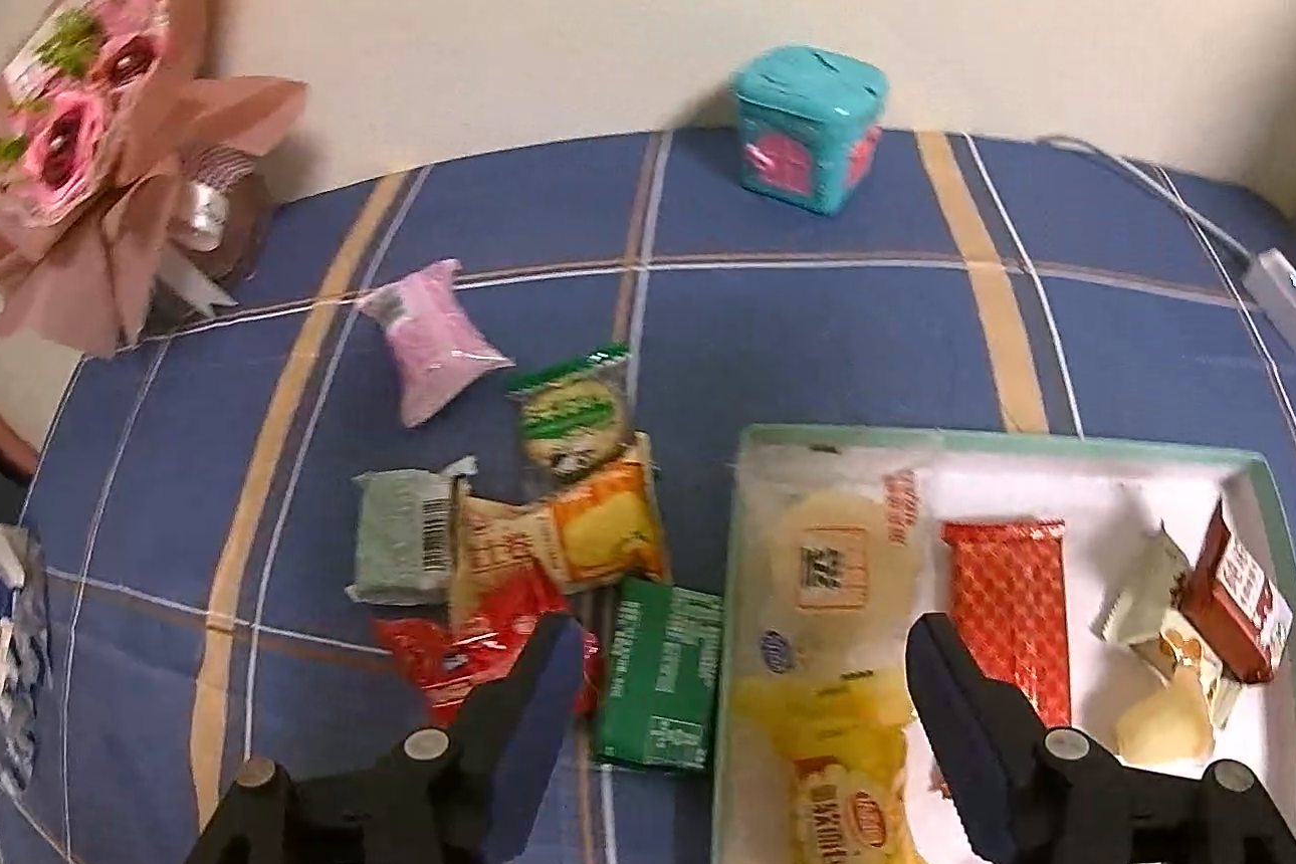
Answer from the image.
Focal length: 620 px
> If I exchange the positions of the green biscuit pack @ (x=656, y=711) and the red pack @ (x=444, y=661), which way does the red pack @ (x=444, y=661) travel in this photo, right or left?
Right.
> To set a block down between the red pack @ (x=444, y=661) and the green biscuit pack @ (x=656, y=711) in the image, which side of the red pack @ (x=444, y=661) should it go on, right or left?
Right.
